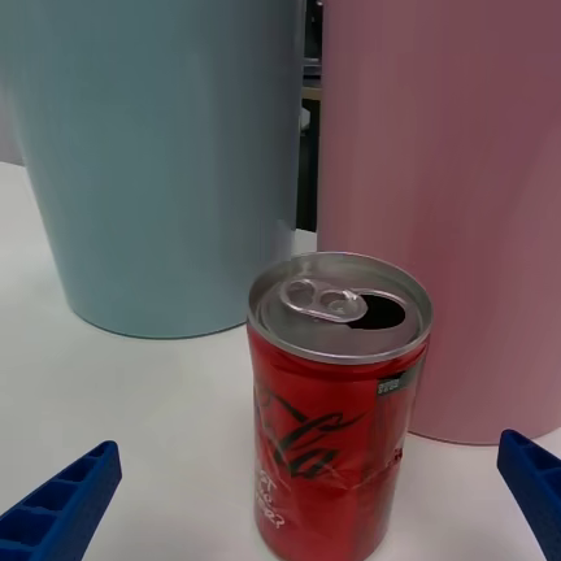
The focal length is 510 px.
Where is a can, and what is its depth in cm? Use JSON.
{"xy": [338, 405], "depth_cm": 13.1}
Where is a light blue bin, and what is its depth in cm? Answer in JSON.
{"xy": [155, 108], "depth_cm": 21.4}
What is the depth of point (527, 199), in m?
0.161
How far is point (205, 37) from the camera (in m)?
0.205
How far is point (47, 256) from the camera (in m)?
0.360
